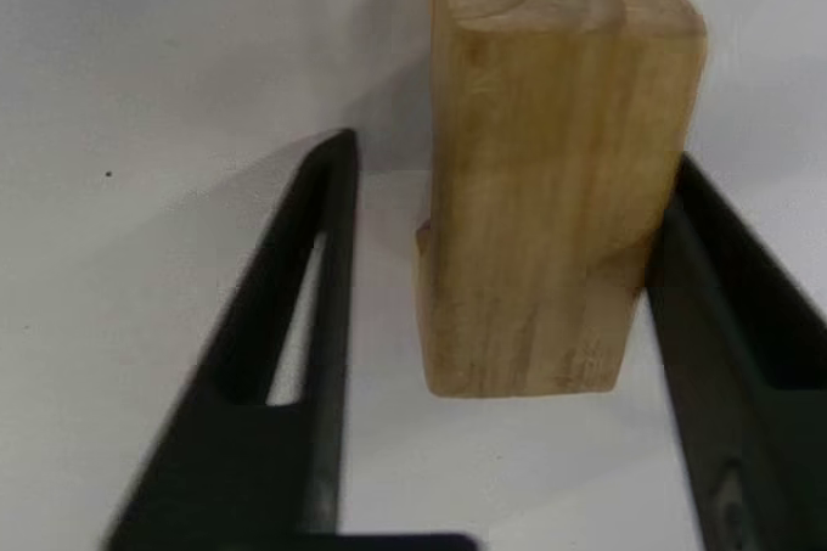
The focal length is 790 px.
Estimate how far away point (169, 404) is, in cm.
15.9
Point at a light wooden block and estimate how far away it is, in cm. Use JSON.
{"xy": [568, 41], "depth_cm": 8.0}
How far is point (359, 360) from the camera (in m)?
0.156
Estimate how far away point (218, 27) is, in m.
0.113
